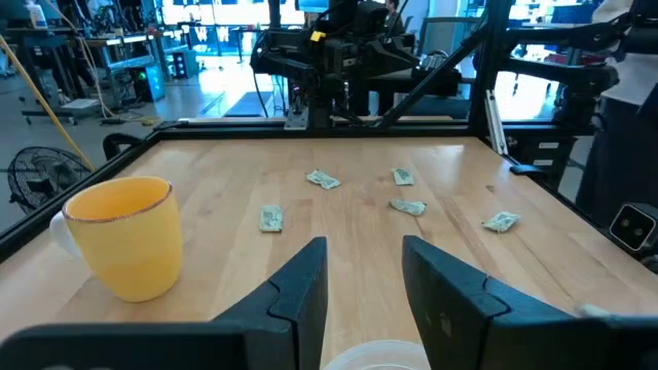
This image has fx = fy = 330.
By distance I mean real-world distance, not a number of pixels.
- Quick check: how far is the spot at 205,293 from the spot at 132,185? No need to be exact. Write numbers in words.
- thirteen centimetres
- The spot at 536,204: less than 33 centimetres from camera? Answer yes or no.
- no
- distance camera the spot at 39,80
No need to be exact. Write numbers in words.
- three hundred sixty-one centimetres
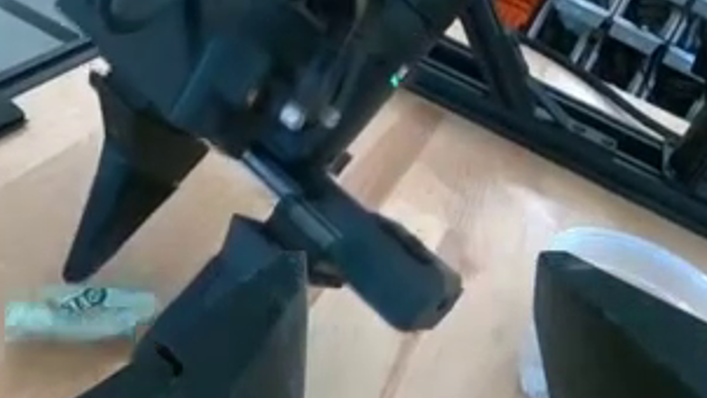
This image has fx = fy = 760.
- Quick check: how far is the spot at 317,36 from the spot at 12,186? No need to be exact. Write numbers in words.
- eighteen centimetres
- The spot at 647,303: less than 4 centimetres from camera? Answer yes or no.
- no
- distance camera the spot at 256,80
No need to be exact. Write numbers in words.
- twenty-one centimetres
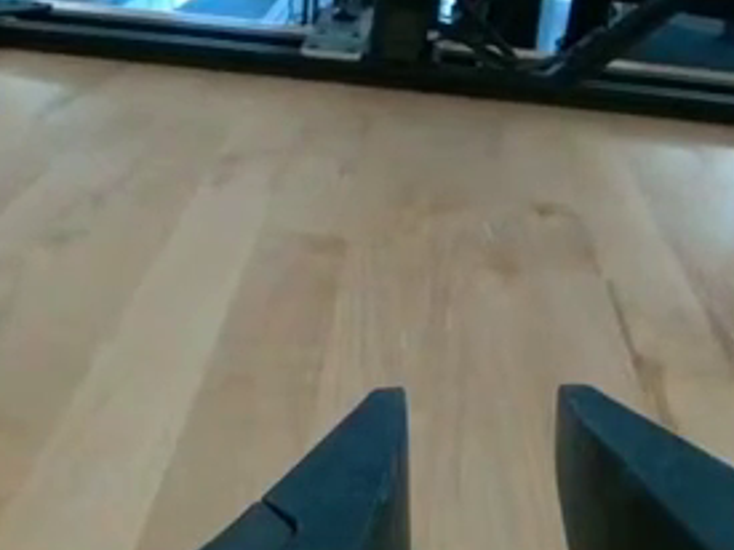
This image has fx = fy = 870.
- Quick check: how far is the spot at 537,196 from the spot at 412,9? No need to be exact. Write numbers in words.
- twenty-five centimetres
- The spot at 388,121: less than 40 centimetres from camera? Answer yes or no.
- no
- distance camera the spot at 412,9
No need to be exact. Write numbers in words.
- seventy-one centimetres
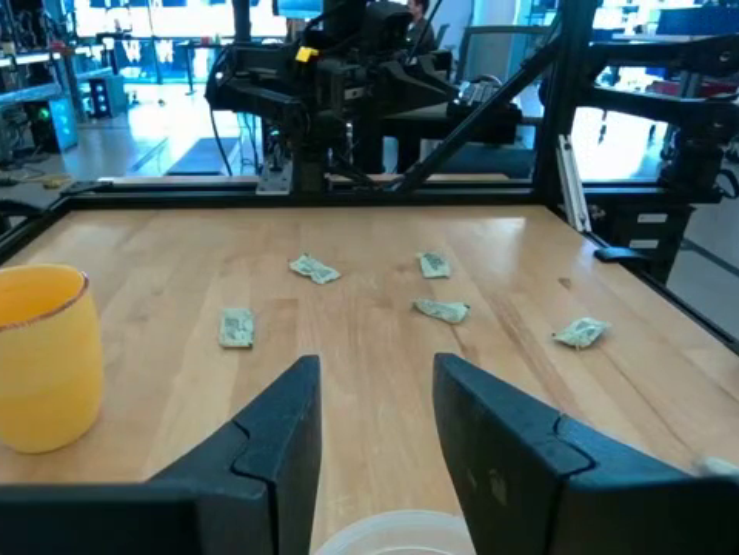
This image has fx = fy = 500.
- Quick check: how far is the spot at 684,270 from the spot at 733,272? No need to be exact. Write numbers in words.
- twenty-two centimetres
- The spot at 732,299: less than 500 centimetres from camera? Answer yes or no.
- yes
- distance camera the spot at 712,370
No need to be exact. Write numbers in words.
- forty-two centimetres
